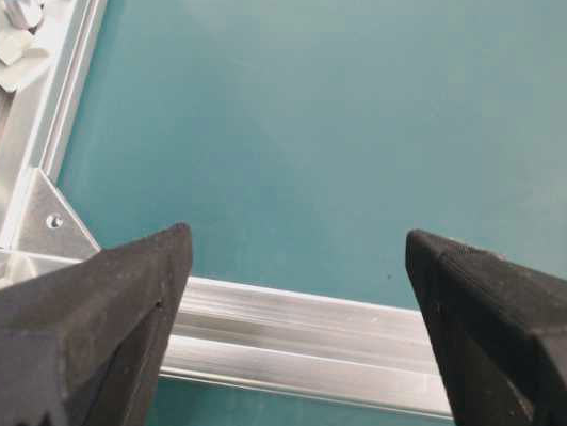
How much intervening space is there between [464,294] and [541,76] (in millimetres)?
181

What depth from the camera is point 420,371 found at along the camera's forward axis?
20.8 centimetres

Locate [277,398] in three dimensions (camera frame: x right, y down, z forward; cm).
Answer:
(-0.2, 6.3, 22.8)

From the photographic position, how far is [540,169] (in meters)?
0.26

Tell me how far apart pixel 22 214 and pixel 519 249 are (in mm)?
173

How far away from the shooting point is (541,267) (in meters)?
0.24

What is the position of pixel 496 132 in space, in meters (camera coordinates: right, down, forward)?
(0.082, -0.031, 0.262)

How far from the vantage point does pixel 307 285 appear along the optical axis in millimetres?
241

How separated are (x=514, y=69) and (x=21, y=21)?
0.19 meters

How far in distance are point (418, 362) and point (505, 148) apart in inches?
3.83

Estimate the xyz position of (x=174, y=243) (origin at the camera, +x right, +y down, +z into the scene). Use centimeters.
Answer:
(-2.4, 0.7, 15.1)

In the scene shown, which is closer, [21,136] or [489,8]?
[21,136]

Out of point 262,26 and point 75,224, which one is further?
point 262,26

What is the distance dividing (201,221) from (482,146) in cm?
11.0

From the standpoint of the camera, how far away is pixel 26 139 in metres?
0.22

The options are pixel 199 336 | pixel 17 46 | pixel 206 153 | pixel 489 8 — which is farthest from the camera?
pixel 489 8

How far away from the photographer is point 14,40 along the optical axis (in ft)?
0.76

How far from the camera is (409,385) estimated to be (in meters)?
0.20

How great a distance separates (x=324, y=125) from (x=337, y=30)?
1.71 inches

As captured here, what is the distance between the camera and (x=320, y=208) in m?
0.25

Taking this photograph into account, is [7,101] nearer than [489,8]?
Yes

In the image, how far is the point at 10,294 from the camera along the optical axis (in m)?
0.12

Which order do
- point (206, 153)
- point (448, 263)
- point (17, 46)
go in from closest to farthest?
1. point (448, 263)
2. point (17, 46)
3. point (206, 153)
